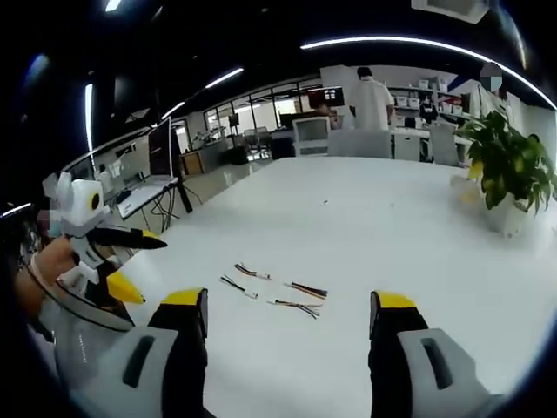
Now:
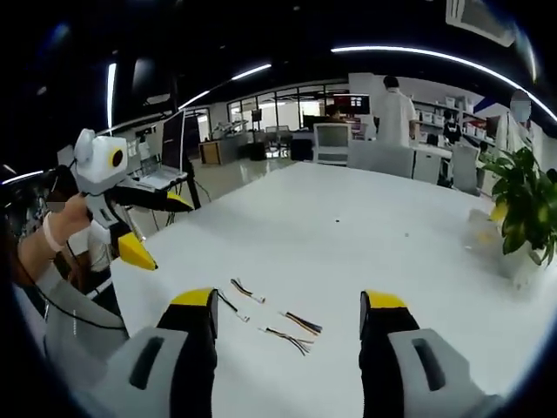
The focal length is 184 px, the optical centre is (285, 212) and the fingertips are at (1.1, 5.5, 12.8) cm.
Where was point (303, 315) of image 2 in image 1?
[307, 284]
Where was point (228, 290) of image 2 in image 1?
[233, 274]
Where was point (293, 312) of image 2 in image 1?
[297, 282]
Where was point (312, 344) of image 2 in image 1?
[320, 307]
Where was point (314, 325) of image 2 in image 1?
[320, 290]
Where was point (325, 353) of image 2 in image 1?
[334, 315]
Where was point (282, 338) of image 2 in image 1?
[290, 306]
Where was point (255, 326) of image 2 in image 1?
[264, 300]
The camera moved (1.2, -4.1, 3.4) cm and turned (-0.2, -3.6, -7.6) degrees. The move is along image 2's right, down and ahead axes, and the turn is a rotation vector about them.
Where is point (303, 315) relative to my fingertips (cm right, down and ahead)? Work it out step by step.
Match in image 1: (307, 284)
Lens distortion: too large to triangulate
Estimated depth ≈ 27.4 cm
Right of the camera ≈ 3.0 cm
Down from the camera ≈ 17.3 cm
From the fingertips = (right, down, depth) - fingertips = (3.0, 17.3, 27.4) - (1.1, 5.5, 12.8) = (1.9, 11.8, 14.6) cm
Would the fingertips close on that exact spot? no
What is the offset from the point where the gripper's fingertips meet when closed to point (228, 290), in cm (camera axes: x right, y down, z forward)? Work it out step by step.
Match in image 1: (233, 274)
Lens distortion: too large to triangulate
Estimated depth ≈ 33.1 cm
Right of the camera ≈ -11.3 cm
Down from the camera ≈ 15.5 cm
From the fingertips = (right, down, depth) - fingertips = (-11.3, 15.5, 33.1) - (1.1, 5.5, 12.8) = (-12.4, 10.0, 20.3) cm
Would the fingertips close on that exact spot? no
